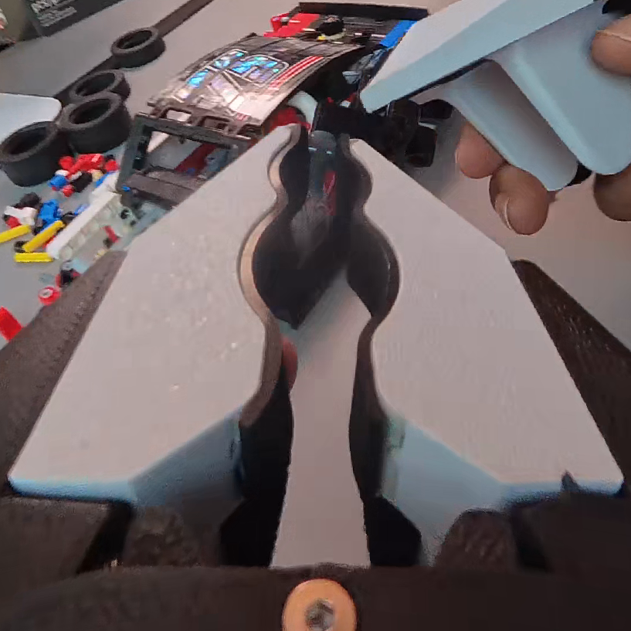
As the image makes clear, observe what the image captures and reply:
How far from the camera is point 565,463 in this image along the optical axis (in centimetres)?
7.0

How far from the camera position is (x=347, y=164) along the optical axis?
120 mm

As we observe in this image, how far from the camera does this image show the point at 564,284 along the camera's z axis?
0.807 feet

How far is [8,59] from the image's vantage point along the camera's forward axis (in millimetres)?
544

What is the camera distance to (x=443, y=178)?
0.986 feet

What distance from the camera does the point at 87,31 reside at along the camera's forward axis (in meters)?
0.54

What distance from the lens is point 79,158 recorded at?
38.2 cm

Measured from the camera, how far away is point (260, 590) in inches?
2.27

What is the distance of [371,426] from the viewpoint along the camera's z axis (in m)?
0.08
